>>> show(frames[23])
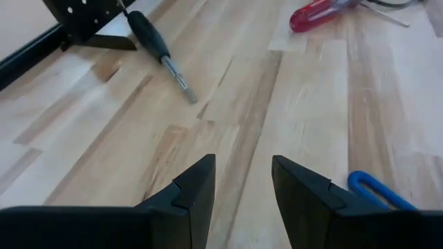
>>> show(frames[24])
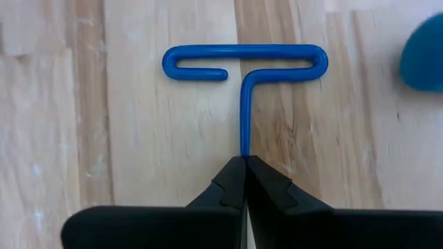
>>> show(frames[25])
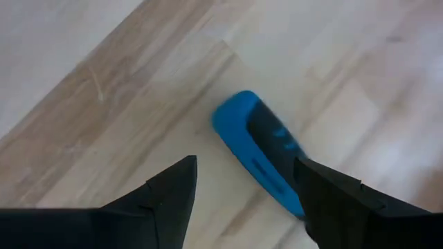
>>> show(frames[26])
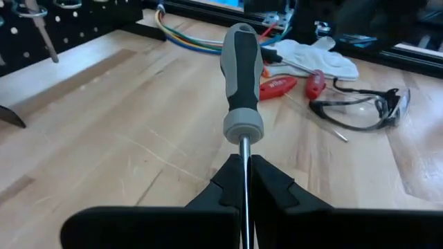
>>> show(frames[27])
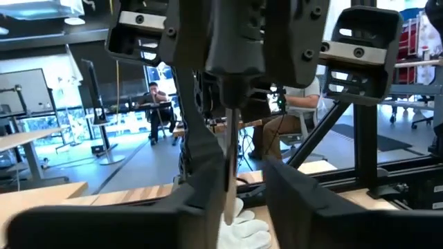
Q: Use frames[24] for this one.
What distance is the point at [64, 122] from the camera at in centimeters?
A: The depth is 10.8 cm.
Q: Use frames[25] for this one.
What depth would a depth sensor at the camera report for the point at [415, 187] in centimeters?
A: Close to 21.0 cm.
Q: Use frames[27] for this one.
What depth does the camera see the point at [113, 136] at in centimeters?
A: That's 416.9 cm.
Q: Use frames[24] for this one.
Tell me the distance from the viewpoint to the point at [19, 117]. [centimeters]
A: 11.0 cm, roughly.
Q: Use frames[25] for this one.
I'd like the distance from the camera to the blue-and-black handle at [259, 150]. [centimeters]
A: Roughly 11.8 cm from the viewpoint.
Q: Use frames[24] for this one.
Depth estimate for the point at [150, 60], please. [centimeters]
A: Close to 10.5 cm.
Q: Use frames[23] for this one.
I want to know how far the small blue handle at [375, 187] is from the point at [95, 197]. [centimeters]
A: Around 20.5 cm.
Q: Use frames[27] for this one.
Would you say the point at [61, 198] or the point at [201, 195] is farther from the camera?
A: The point at [61, 198], by depth.
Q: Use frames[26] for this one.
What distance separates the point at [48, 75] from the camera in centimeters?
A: Close to 28.1 cm.
